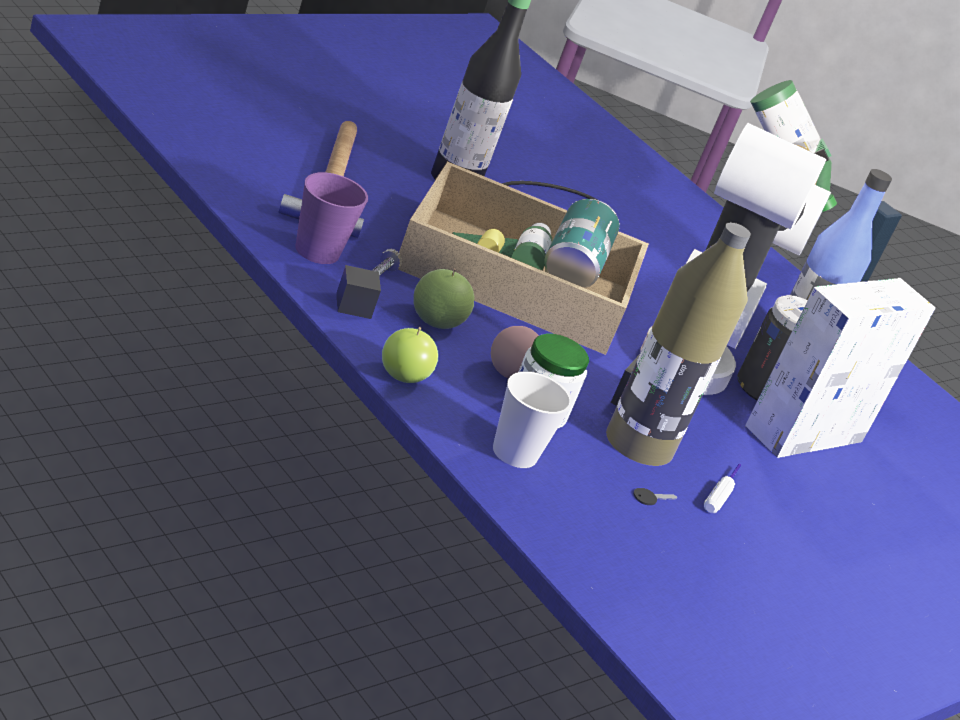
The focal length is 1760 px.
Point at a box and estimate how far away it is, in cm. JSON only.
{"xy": [838, 365], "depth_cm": 216.3}
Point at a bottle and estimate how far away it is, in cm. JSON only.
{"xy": [484, 97], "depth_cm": 246.0}
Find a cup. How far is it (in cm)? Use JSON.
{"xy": [328, 216], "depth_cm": 220.6}
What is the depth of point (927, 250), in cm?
458.1
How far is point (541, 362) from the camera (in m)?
2.059
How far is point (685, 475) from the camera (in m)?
2.122
